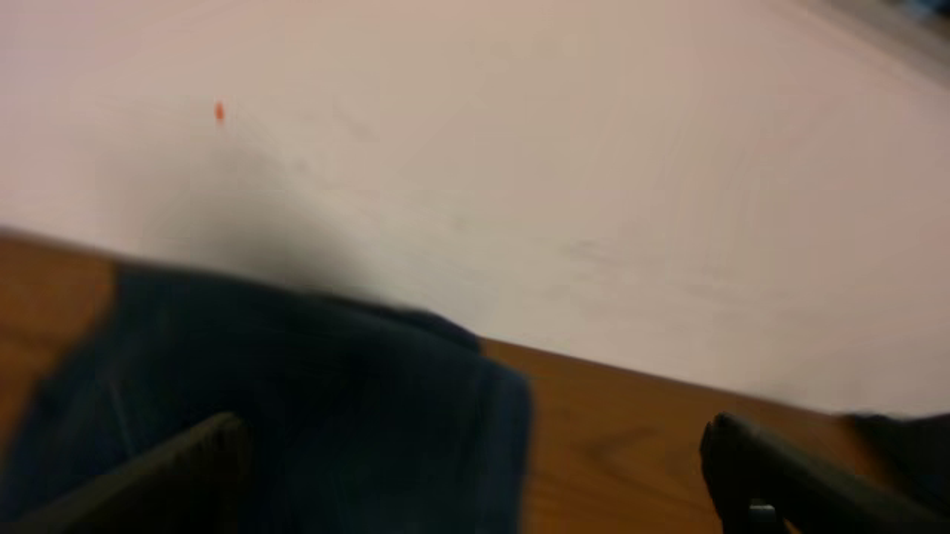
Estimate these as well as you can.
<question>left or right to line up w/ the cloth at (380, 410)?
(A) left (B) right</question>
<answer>A</answer>
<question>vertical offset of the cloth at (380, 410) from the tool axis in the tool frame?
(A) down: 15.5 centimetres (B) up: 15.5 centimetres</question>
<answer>A</answer>
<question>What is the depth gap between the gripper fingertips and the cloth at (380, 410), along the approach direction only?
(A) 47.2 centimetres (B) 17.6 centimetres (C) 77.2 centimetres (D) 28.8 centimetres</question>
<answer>B</answer>
